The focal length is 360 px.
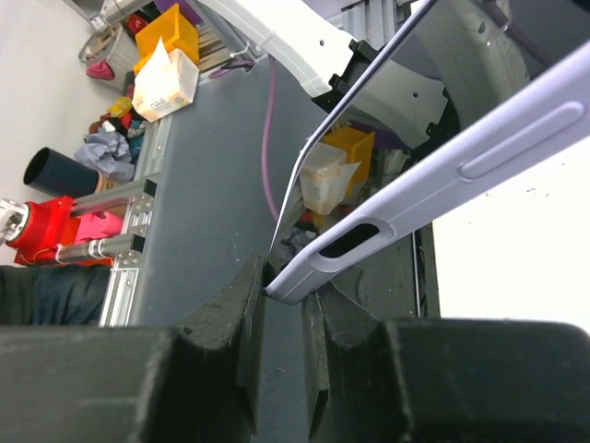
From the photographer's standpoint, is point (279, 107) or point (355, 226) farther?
point (279, 107)

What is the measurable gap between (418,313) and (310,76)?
0.293 metres

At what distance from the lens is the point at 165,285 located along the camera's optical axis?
638 millimetres

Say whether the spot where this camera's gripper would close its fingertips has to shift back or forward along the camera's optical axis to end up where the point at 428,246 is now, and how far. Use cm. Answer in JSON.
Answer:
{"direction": "forward", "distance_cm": 28.6}

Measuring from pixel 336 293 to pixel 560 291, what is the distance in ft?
1.176

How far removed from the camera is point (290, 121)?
2.053 ft

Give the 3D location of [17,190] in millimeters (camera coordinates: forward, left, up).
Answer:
(1991, 1527, 164)

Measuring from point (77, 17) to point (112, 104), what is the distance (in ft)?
1.903

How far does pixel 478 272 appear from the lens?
0.397m

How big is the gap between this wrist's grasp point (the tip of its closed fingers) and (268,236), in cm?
41.4

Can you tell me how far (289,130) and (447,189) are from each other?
570 mm

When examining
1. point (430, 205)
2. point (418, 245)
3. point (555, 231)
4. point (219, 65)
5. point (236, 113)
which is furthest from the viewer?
point (219, 65)

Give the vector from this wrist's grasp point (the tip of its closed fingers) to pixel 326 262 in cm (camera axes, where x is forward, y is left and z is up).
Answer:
(-5.5, -1.2, 0.8)

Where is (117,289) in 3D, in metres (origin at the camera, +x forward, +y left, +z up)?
(0.703, 0.342, -0.135)

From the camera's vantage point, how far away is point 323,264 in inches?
3.75

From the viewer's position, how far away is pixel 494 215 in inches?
16.11

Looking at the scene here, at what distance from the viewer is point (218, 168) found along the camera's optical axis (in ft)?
2.222

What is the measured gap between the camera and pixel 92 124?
2.366 m

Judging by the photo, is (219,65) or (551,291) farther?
(219,65)

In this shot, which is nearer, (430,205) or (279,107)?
(430,205)

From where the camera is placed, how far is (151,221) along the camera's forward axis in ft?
2.379

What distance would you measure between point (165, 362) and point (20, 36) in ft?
9.267

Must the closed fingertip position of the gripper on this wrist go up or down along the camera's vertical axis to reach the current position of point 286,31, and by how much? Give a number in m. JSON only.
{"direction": "up", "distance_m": 0.213}

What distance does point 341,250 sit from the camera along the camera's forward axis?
0.090 meters

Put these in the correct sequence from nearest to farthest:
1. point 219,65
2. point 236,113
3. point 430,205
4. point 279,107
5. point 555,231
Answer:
point 430,205, point 555,231, point 279,107, point 236,113, point 219,65

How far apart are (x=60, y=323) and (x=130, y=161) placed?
62.30 inches

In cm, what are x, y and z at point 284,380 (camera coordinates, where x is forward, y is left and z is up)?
(46.5, 1.1, -20.6)
